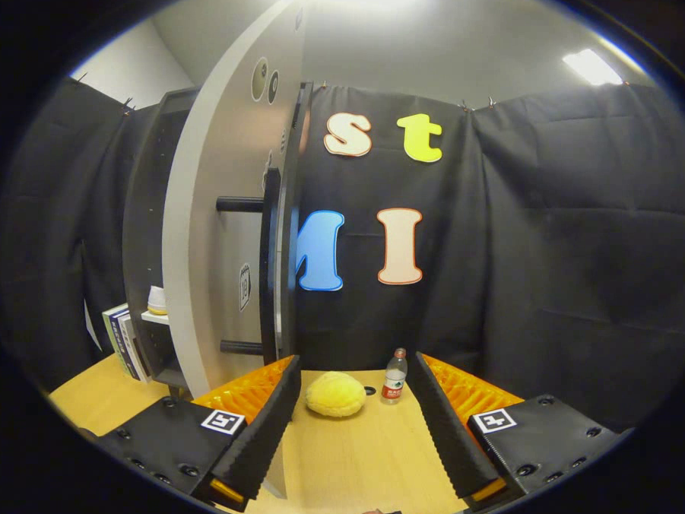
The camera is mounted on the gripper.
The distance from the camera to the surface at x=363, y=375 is 34in.
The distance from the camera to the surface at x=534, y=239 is 26in.
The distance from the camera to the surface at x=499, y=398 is 3in.
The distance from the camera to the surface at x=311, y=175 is 34in.
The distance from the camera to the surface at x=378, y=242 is 34in.
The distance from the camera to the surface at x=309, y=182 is 34in.
